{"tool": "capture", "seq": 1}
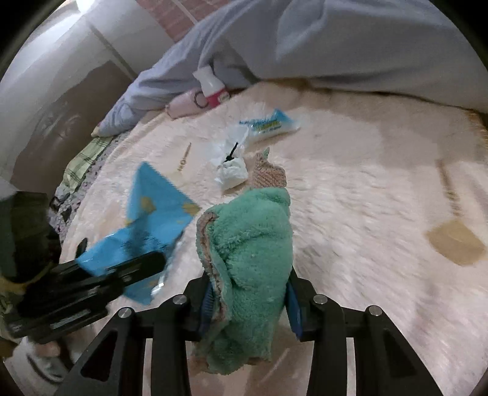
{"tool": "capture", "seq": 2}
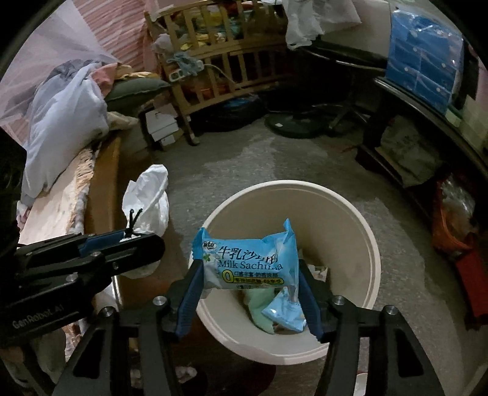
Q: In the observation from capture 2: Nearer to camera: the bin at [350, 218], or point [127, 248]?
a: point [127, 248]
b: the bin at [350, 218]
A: a
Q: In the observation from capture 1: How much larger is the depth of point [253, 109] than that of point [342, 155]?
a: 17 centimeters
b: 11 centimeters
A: b
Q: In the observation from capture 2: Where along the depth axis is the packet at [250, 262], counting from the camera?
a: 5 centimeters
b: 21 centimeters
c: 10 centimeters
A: c
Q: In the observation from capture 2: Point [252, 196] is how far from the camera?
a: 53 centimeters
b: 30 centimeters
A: b
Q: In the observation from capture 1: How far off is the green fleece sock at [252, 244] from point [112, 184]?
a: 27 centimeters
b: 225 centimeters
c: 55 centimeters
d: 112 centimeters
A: c
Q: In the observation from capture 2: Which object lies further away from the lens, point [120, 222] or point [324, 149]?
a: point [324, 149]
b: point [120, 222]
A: a
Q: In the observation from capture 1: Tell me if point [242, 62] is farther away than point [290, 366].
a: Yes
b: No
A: a
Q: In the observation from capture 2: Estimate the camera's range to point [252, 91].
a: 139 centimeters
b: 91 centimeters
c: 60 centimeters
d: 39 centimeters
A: b
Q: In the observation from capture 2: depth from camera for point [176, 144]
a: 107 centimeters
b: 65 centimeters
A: a
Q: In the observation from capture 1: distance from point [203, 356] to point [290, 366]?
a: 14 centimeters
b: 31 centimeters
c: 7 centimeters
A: c
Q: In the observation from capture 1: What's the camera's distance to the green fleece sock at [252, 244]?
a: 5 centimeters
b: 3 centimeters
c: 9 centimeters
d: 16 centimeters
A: c
